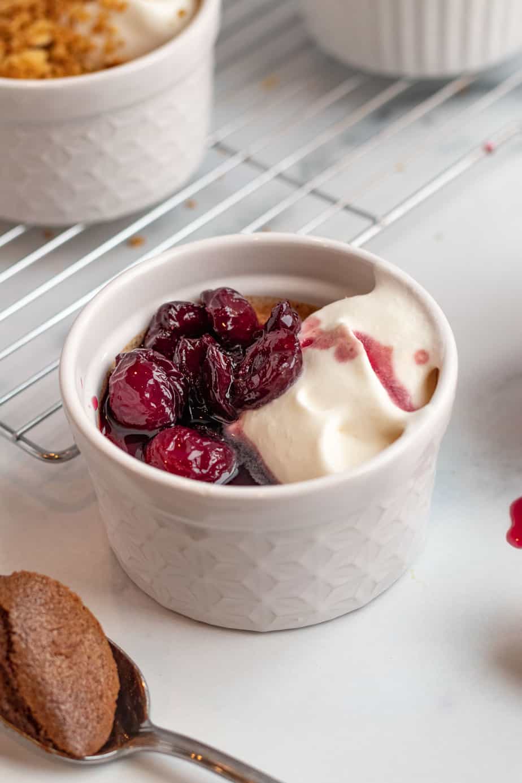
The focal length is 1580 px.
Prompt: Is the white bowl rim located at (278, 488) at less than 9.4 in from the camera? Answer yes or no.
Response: No.

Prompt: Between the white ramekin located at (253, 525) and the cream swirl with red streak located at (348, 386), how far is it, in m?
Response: 0.041

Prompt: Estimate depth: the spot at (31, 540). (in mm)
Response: 387

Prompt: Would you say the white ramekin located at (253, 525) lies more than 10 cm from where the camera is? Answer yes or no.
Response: Yes.

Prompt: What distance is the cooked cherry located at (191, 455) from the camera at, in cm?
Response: 34.8

